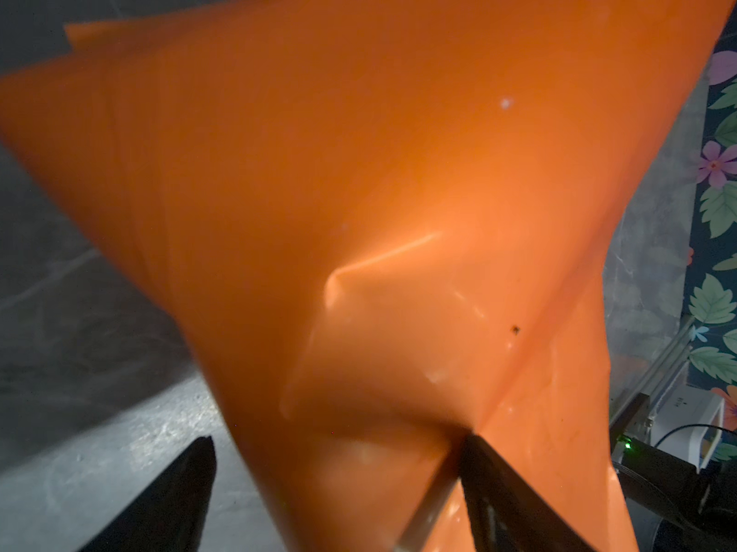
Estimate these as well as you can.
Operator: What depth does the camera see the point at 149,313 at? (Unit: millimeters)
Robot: around 91 millimeters
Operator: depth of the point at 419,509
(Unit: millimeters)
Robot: around 83 millimeters
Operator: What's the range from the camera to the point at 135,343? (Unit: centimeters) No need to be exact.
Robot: around 9 centimeters
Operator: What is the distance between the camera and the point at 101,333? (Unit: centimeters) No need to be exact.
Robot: around 9 centimeters
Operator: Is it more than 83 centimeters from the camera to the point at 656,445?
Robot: no
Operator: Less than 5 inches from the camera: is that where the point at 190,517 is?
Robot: yes
